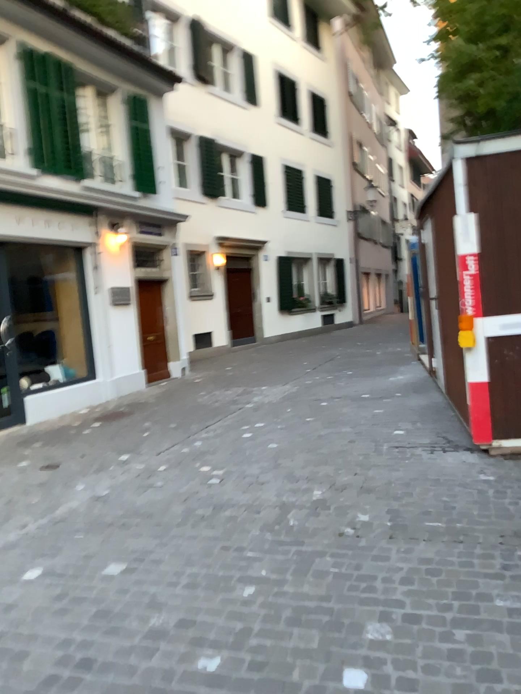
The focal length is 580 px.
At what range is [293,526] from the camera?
349 centimetres

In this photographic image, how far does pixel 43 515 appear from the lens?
4.17m

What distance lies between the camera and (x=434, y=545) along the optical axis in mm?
3045

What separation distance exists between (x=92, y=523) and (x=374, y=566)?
2.00m

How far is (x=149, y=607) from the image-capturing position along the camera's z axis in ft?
8.97

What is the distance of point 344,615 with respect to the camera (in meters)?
2.48

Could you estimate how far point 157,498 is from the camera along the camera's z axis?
4.25m

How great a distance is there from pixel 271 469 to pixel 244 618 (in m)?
2.17

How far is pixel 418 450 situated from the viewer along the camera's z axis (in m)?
4.77

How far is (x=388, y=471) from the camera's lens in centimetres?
431

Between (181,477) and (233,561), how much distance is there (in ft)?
5.51

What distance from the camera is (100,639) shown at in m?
2.51

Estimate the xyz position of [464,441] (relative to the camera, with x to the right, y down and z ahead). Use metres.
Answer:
(1.72, 0.86, 4.83)

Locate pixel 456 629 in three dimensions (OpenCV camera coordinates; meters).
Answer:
(0.78, 1.15, 2.29)

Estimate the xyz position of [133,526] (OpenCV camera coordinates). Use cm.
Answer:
(-83, 122, 378)
